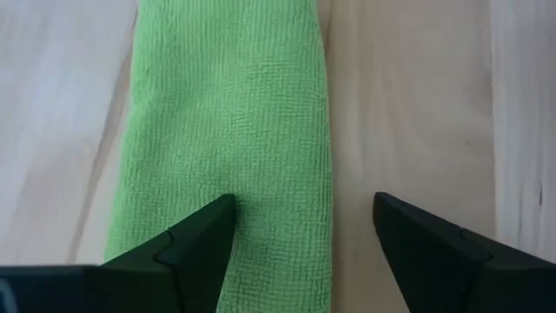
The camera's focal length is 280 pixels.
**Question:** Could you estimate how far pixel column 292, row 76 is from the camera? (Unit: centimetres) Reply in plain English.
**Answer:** Pixel column 292, row 76 appears at a camera distance of 11.3 cm.

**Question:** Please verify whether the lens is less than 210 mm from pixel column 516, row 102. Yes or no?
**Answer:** Yes.

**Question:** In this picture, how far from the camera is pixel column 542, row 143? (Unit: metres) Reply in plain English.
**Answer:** Relative to the camera, pixel column 542, row 143 sits at a depth of 0.093 m.

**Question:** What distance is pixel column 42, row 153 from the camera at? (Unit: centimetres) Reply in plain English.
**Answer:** The distance between the lens and pixel column 42, row 153 is 15.9 cm.

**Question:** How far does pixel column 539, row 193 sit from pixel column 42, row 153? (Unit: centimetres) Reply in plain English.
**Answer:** The distance of pixel column 42, row 153 from pixel column 539, row 193 is about 23.1 cm.

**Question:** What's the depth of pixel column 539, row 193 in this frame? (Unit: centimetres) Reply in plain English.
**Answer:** The z-distance from the camera to pixel column 539, row 193 is 9.0 cm.

